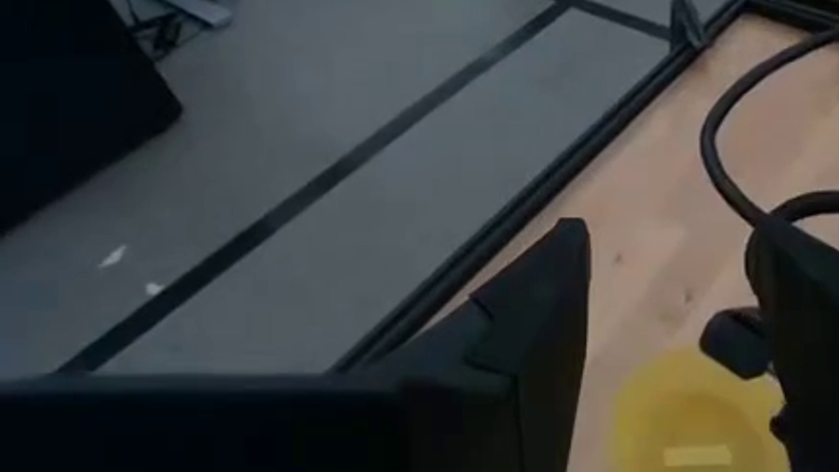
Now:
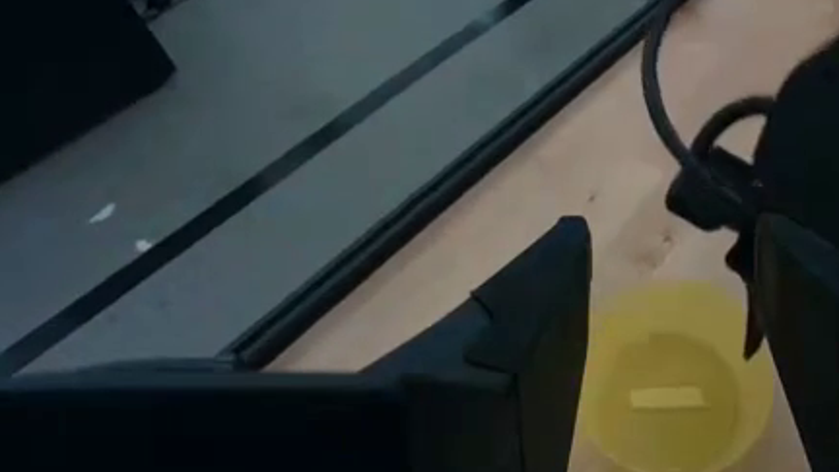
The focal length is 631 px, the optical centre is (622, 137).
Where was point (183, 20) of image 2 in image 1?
[189, 60]
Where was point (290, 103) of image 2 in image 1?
[297, 143]
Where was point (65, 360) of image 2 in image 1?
hidden
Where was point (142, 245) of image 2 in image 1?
[153, 289]
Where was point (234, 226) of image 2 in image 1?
[243, 268]
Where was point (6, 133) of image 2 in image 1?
[17, 178]
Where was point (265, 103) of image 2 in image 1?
[272, 143]
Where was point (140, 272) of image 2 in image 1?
[153, 316]
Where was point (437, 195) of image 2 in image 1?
[471, 259]
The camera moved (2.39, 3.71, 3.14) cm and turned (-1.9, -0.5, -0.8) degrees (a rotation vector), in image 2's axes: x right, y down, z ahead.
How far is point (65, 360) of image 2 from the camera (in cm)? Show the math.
Same point in image 1: hidden, so can't triangulate
Depth by eye: about 122.0 cm
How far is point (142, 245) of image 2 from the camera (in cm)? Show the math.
Same point in image 1: (153, 289)
Lens distortion: small
With the camera's turn undone = (153, 289) rotated by (1.9, 0.5, 0.8) degrees = (163, 260)
Parallax in x = 163 - 142 = 21 px
Pixels from centre = 163 - 622 = -459 px
Depth = (focal length * move right - pixels from centre * move ahead) / parallax = (631 * 2.39 - (-459) * 3.14) / 21 = (1508.09 - (-1441.26)) / 21 = 2949.35 / 21 = 140.4 cm
